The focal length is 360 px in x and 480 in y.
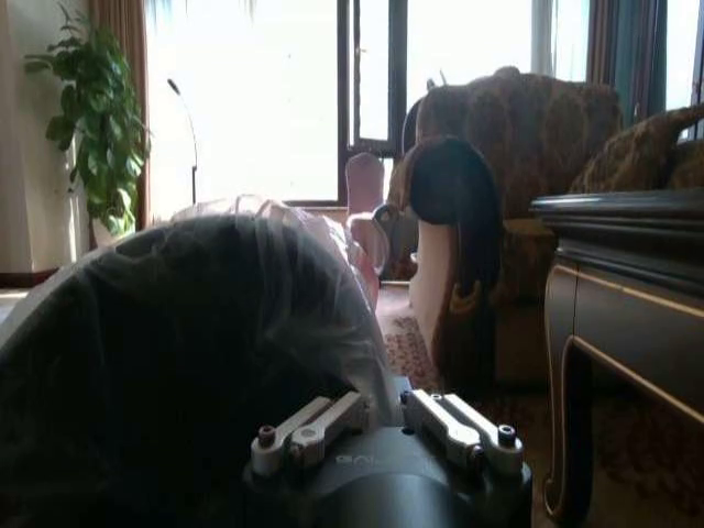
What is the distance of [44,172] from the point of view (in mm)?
3013

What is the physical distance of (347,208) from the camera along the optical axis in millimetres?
3712

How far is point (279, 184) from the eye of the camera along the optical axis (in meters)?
3.909

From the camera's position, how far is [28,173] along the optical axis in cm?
287.9

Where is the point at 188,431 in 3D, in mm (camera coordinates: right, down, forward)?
(-98, 70, 210)

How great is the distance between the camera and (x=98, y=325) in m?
0.197

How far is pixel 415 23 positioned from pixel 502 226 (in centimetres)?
315.7

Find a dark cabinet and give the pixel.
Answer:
(627, 319)

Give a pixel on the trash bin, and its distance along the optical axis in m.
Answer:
(165, 353), 0.207 m

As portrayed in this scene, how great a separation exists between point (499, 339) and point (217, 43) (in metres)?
3.628

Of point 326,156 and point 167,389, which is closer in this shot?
point 167,389

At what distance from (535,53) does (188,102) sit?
3.526 metres

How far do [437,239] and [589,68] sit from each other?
3099mm

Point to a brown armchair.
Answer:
(496, 165)

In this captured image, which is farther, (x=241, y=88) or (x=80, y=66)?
(x=241, y=88)

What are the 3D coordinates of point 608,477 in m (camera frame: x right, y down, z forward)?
(0.622, 0.376, 0.867)

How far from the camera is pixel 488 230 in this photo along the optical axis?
1158mm

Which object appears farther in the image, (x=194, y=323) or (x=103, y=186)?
(x=103, y=186)

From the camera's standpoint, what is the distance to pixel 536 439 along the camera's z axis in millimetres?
1015

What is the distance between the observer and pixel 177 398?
20.8cm
